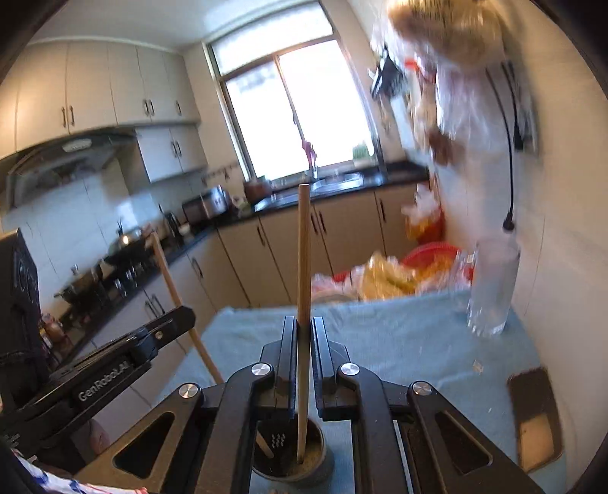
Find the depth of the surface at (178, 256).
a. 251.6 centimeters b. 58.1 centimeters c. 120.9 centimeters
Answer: c.
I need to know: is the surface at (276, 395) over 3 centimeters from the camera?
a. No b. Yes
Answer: b.
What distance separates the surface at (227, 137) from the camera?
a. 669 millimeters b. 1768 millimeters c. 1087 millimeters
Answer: b.
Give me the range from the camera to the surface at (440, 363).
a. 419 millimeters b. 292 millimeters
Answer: b.
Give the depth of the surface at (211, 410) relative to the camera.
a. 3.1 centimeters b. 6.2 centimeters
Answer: b.
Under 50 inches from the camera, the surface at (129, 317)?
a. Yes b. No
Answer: a.
